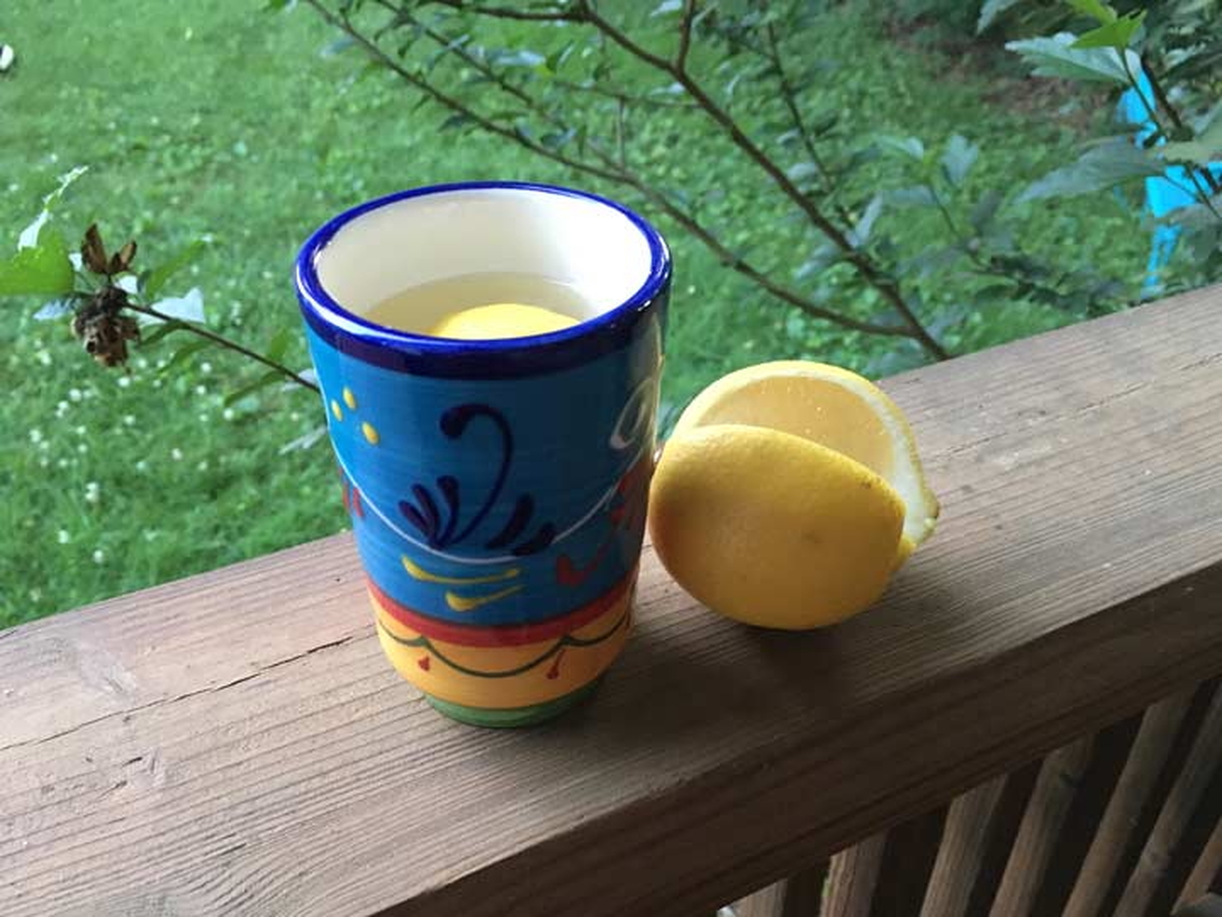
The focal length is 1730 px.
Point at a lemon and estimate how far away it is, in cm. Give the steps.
Pixel: (790, 495)
Opposite edges: (654, 539), (915, 454)
Size in the image = √((915 − 654)² + (539 − 454)²) = 274 px
Physical size ≈ 7.1 cm
Distance = focal length × physical size ÷ size in the image = 1730 × 7.1 ÷ 274 = 44.8 cm
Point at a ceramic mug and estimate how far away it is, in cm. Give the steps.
Pixel: (491, 437)
Opposite edges: (476, 187), (511, 722)
Size in the image = √((511 − 476)² + (722 − 187)²) = 536 px
Physical size ≈ 12.4 cm
Distance = focal length × physical size ÷ size in the image = 1730 × 12.4 ÷ 536 = 40.0 cm
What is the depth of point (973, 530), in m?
0.508
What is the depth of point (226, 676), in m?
0.451
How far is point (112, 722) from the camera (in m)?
0.438
